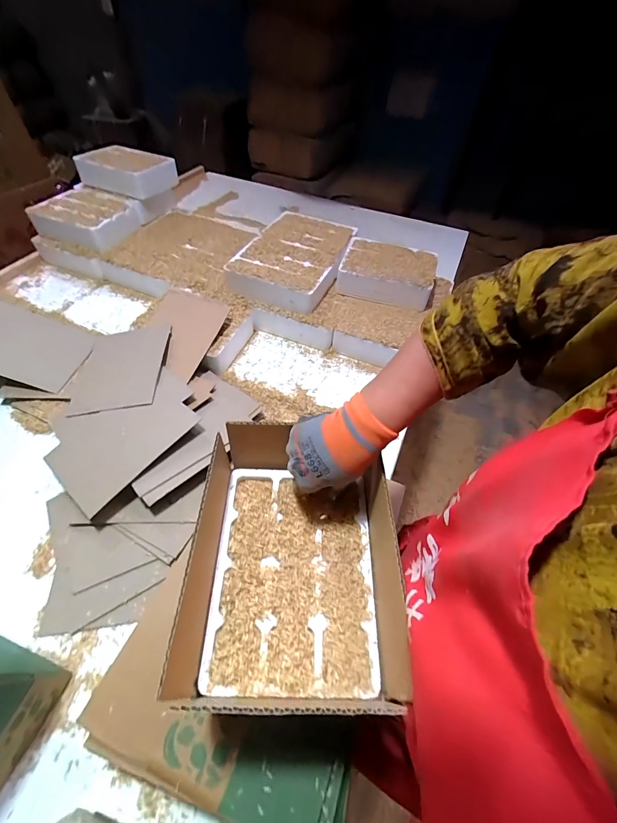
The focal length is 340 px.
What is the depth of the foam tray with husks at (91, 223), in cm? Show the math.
Edges: (34, 205), (132, 233)
Physical size ≈ 33.3 cm
Size in the image = sqrt((132 - 34)^2 + (233 - 205)^2) = 102 px
Distance from the camera = focal length * physical size / size in the image = 340 * 33.3 / 102 = 111.0 cm
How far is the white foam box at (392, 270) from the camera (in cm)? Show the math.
Edges: (339, 264), (434, 284)
Physical size ≈ 27.4 cm
Size in the image = sqrt((434 - 339)^2 + (284 - 264)^2) = 97 px
Distance from the camera = focal length * physical size / size in the image = 340 * 27.4 / 97 = 96.0 cm
